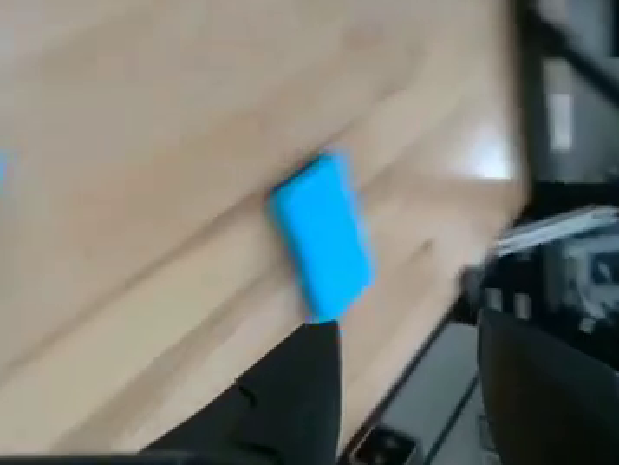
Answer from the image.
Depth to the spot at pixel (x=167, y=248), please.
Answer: Approx. 30.2 cm.
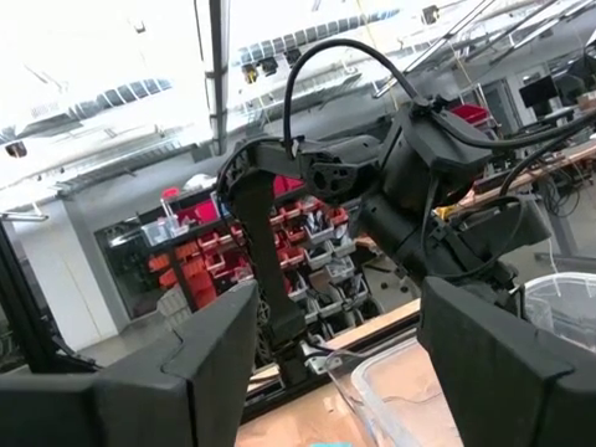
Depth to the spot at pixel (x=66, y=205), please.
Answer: Approx. 494.9 cm.
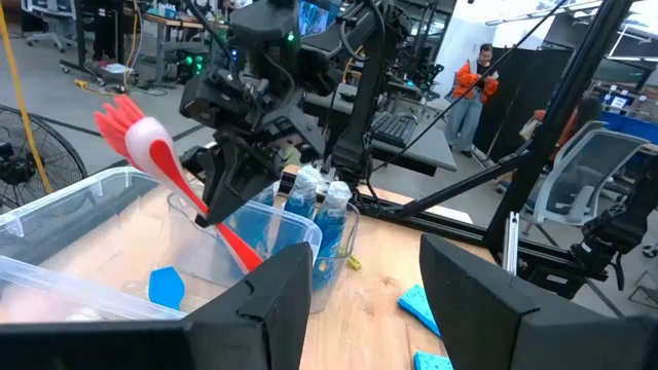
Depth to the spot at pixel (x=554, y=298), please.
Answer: Approx. 6.3 cm.
